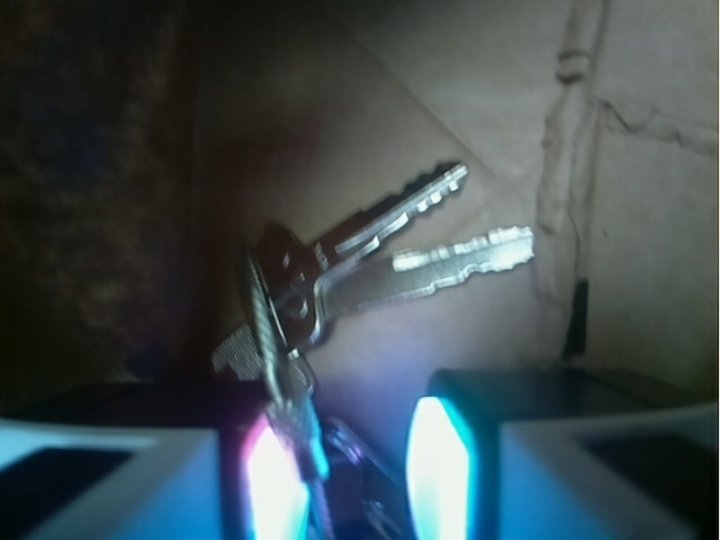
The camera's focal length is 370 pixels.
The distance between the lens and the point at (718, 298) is 5.8 centimetres.
